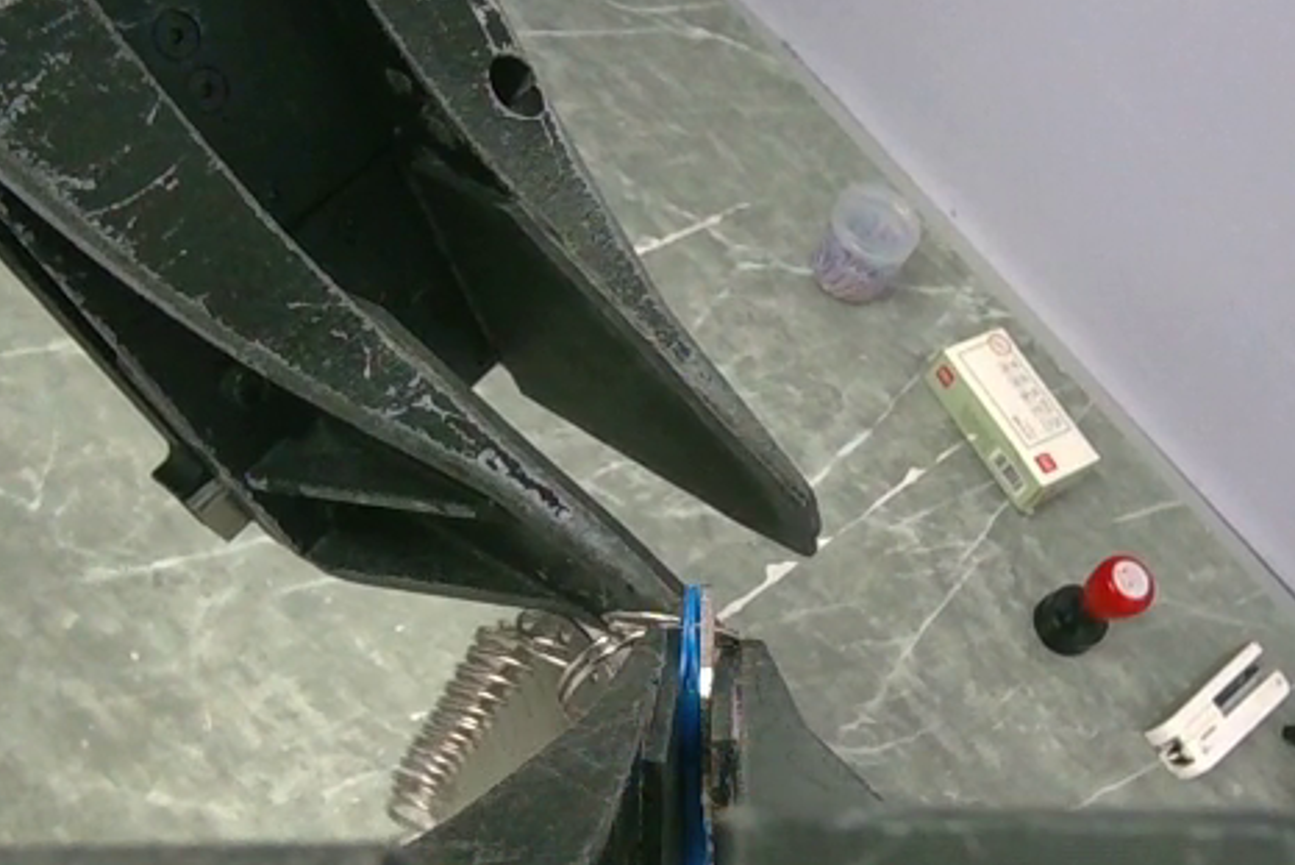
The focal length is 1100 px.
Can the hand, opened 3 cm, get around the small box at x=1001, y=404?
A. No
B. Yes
A. No
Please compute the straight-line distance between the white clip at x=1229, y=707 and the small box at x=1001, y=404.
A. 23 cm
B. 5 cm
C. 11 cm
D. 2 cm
A. 23 cm
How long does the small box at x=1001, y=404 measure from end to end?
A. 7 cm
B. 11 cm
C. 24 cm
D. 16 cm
B. 11 cm
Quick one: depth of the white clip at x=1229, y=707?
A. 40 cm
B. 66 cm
B. 66 cm
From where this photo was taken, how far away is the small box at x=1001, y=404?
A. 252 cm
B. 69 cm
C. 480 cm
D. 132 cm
B. 69 cm
